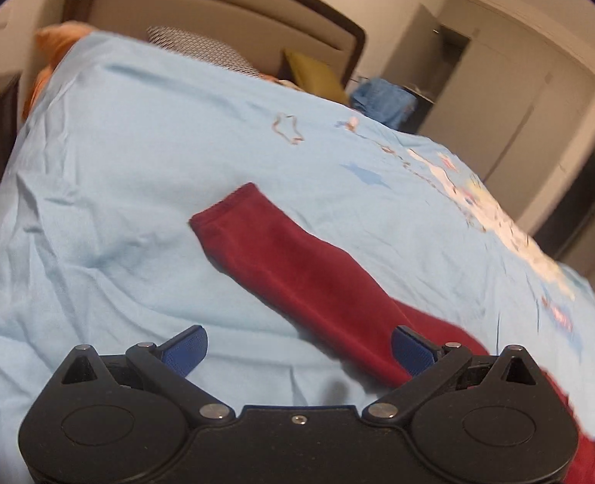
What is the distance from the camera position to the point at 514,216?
7.028 feet

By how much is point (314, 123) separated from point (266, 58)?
3.218 ft

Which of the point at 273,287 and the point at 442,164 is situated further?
the point at 442,164

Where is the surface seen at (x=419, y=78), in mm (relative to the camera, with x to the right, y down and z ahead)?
(1366, -1885, 2693)

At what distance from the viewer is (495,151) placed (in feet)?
6.994

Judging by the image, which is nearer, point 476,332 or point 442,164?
point 476,332

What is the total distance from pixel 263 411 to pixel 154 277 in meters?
0.157

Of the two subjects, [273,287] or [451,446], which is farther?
[273,287]

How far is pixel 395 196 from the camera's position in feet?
1.855

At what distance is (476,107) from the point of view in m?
2.139

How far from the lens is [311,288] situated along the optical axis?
0.230 m

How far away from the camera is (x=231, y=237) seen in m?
0.248

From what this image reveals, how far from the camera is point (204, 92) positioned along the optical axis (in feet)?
1.312

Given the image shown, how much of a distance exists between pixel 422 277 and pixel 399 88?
2.513 metres

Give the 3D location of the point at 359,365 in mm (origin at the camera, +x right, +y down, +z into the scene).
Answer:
(45, 89, 193)

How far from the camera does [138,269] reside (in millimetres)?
176

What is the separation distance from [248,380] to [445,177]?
3.809 ft

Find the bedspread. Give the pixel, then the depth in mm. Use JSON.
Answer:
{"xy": [123, 167], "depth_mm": 203}
